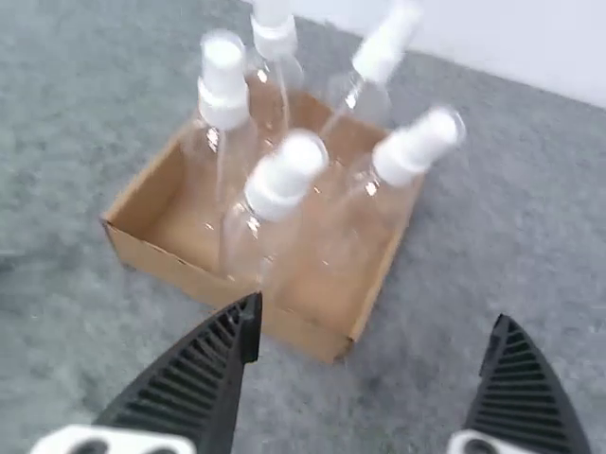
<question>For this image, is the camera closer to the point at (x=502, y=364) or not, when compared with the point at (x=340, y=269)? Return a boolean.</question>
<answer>true</answer>
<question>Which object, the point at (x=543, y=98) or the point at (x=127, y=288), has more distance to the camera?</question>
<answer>point at (x=543, y=98)</answer>
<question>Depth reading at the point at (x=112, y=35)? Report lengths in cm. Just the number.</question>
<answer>47.4</answer>
